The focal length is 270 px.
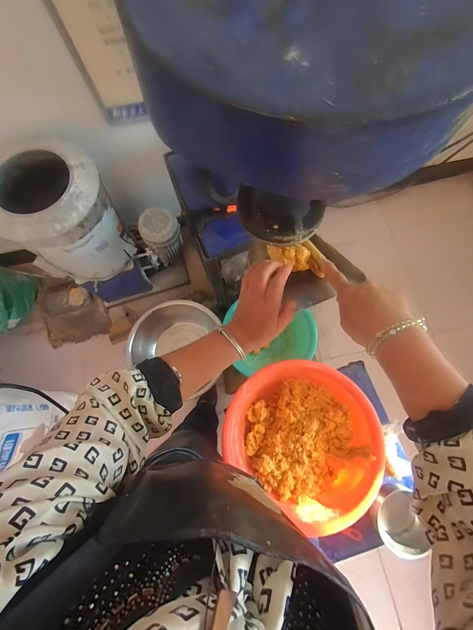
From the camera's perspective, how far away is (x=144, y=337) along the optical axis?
1393 mm

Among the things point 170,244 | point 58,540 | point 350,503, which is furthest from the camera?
point 170,244

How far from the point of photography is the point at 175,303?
1356mm

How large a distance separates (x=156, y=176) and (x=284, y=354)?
3.739 ft

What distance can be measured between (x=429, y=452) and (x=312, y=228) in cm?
32.0

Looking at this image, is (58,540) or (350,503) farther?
(350,503)

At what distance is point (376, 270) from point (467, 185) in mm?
970

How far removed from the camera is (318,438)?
82.0cm

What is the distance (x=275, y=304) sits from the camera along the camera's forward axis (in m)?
0.401

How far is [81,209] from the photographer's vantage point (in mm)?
820

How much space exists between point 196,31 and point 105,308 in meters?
1.588

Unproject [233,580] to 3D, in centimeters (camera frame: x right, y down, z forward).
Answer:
(-0.2, 17.4, 17.6)

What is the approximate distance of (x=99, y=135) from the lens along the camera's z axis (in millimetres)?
1118

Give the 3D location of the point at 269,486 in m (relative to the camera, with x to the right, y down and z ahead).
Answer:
(0.098, 0.511, 0.799)

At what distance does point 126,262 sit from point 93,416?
3.412ft

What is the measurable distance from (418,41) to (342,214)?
1.775 metres

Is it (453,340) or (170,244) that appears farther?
(453,340)

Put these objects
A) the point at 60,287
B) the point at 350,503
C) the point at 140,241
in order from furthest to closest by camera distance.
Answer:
the point at 60,287 → the point at 140,241 → the point at 350,503

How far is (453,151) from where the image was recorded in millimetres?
1537

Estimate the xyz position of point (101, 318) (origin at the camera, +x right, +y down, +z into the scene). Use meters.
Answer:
(-0.799, 0.019, 1.591)

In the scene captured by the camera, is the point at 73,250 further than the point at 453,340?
No

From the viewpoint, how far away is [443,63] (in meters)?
0.158

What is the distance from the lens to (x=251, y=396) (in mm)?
862
